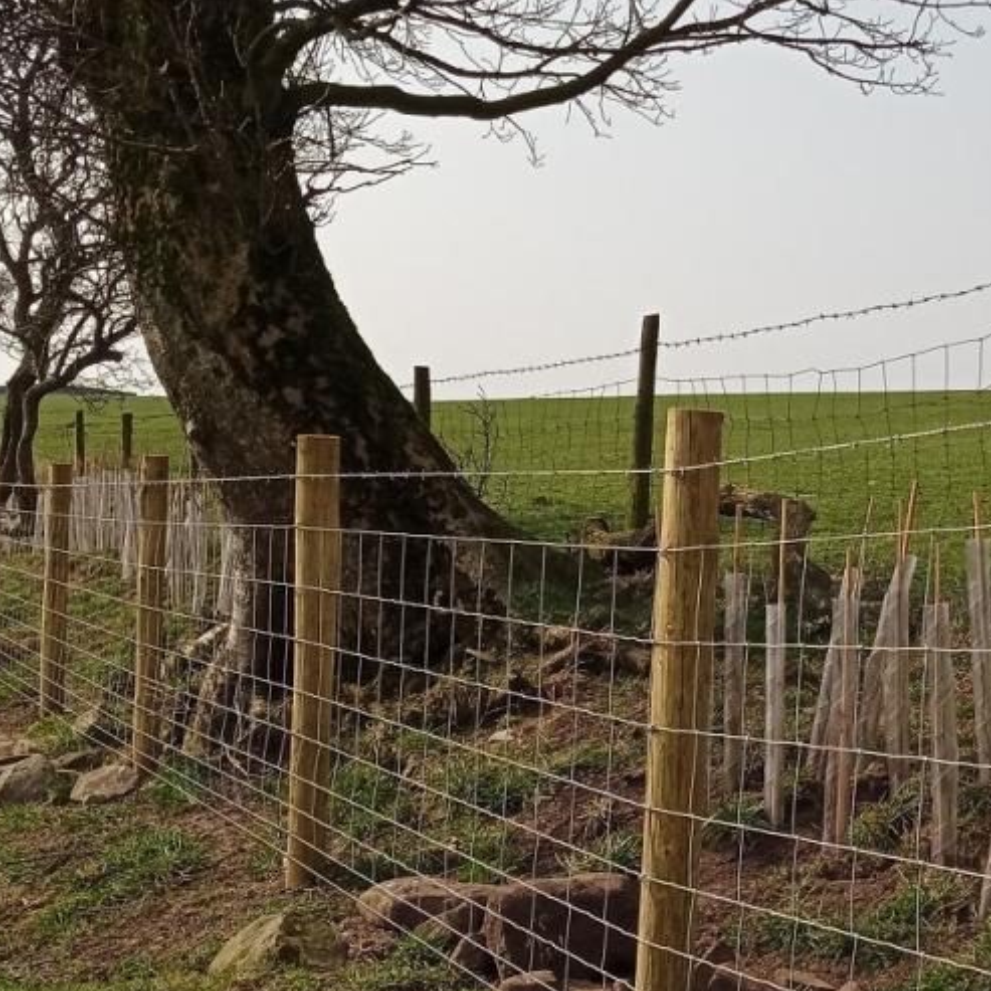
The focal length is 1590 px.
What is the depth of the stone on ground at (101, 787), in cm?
766.0
